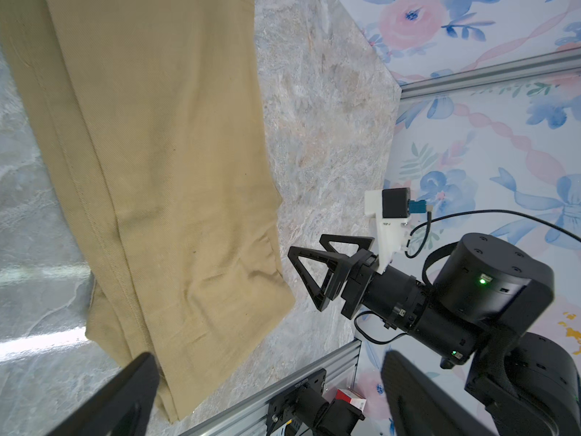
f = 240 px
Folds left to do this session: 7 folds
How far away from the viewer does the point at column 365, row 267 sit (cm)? Around 26.9 cm.
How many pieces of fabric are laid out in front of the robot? There is one piece of fabric laid out.
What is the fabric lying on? The fabric is lying on a grey marbled surface.
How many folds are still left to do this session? There are 7 folds left to do this session.
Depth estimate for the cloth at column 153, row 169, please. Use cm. Around 26.1 cm.
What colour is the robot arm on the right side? Mostly black
